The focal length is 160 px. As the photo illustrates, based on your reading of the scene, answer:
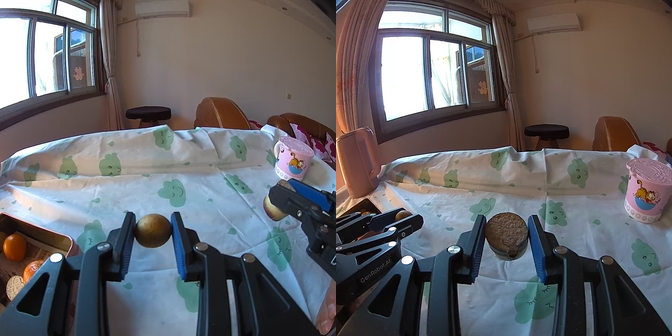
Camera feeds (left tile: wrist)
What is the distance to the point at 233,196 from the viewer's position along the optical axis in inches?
9.50

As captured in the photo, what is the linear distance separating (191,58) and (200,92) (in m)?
0.545

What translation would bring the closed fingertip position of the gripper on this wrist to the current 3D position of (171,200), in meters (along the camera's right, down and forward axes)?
(0.018, 0.006, 0.107)

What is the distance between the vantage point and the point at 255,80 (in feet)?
6.263

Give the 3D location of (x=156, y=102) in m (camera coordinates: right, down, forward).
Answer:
(-0.167, -1.012, 2.267)

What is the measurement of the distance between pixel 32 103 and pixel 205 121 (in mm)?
1663

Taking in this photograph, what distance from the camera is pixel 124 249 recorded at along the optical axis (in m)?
0.074

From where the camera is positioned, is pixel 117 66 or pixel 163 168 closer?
pixel 163 168

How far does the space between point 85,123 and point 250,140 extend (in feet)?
5.820

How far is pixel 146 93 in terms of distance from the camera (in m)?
2.206

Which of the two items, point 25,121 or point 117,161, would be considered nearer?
point 117,161

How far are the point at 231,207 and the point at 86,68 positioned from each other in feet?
7.504

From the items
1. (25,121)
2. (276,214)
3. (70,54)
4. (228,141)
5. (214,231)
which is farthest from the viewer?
(70,54)

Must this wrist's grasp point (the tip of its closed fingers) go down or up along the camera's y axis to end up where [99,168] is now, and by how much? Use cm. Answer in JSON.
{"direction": "up", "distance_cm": 4.1}

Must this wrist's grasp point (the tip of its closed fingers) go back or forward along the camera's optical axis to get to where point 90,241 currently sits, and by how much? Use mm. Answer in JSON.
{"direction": "forward", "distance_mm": 31}

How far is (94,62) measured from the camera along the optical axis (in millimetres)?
1611

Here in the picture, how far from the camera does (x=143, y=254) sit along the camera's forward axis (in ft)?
0.503

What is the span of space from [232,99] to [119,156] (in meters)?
2.365

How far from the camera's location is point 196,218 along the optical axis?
0.666ft

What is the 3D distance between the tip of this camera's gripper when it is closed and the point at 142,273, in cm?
6.6

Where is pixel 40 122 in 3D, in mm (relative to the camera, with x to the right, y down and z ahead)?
(-1041, -403, 962)

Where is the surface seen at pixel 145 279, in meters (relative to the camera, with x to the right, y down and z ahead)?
(-0.020, 0.110, 0.126)

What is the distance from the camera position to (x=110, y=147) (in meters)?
0.301

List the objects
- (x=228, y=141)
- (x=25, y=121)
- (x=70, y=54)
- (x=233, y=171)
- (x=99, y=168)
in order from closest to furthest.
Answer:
1. (x=99, y=168)
2. (x=233, y=171)
3. (x=228, y=141)
4. (x=25, y=121)
5. (x=70, y=54)

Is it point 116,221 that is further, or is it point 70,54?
point 70,54

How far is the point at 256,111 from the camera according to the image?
7.020ft

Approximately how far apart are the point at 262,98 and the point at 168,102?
5.055ft
